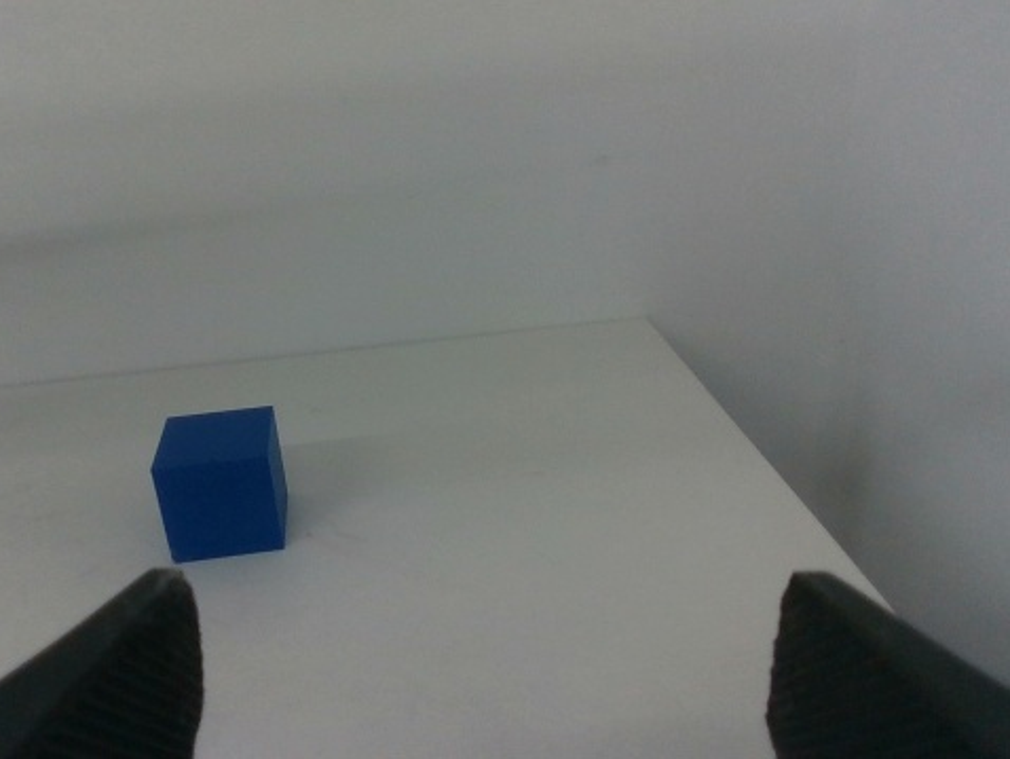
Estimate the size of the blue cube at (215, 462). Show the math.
True size ≈ 7.0 cm
Edges: (209, 412), (228, 555)
Apparent size = sqrt((228 - 209)^2 + (555 - 412)^2) = 144 px
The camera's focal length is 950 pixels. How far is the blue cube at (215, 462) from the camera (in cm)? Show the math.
Distance from the camera = focal length * true size / apparent size = 950 * 7.0 / 144 = 46.2 cm
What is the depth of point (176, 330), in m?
0.656
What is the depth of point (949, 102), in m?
0.530
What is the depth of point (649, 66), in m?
0.605
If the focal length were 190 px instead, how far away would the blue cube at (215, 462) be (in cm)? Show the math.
Distance from the camera = focal length * true size / apparent size = 190 * 7.0 / 144 = 9.2 cm
